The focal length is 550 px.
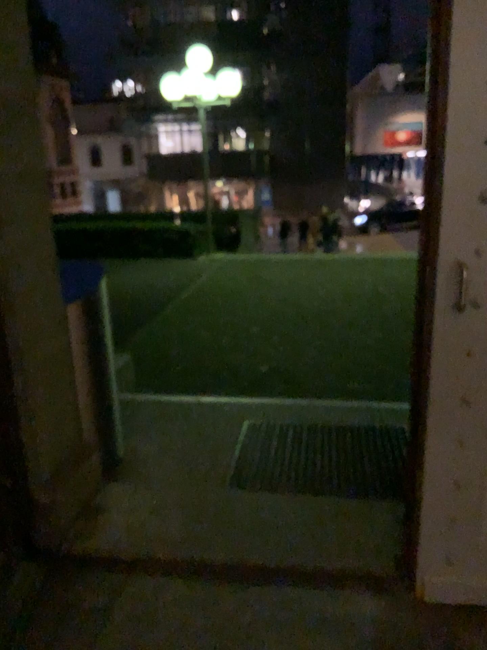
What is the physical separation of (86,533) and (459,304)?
5.68ft

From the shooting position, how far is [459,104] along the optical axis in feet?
4.94

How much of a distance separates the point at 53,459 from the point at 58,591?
513 mm

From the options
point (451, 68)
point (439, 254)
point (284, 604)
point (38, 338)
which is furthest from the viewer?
point (38, 338)

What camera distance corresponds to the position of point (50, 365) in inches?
89.7

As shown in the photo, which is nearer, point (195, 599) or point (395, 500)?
point (195, 599)

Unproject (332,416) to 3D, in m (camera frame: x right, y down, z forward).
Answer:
(0.55, 0.60, 3.37)

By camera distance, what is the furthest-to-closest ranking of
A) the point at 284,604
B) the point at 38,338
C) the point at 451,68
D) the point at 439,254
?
1. the point at 38,338
2. the point at 284,604
3. the point at 439,254
4. the point at 451,68

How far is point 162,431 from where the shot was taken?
3.25 m

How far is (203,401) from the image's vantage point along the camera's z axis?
3777 millimetres

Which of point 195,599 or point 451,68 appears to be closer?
point 451,68

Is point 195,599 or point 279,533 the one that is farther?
point 279,533

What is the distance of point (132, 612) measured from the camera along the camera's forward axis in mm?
1914

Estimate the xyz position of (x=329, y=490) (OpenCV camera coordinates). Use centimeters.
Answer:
(40, 80, 255)

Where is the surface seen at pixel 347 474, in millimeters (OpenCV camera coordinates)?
(507, 757, 2658)

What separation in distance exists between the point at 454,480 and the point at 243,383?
10.4 feet

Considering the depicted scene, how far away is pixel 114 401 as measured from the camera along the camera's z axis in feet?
9.56

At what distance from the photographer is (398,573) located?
201cm

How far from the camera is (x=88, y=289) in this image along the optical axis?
2.52 meters

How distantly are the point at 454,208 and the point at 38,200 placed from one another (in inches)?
58.1

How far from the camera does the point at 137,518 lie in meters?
2.38

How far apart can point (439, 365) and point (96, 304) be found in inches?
62.7

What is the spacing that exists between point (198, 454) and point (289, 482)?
57 cm
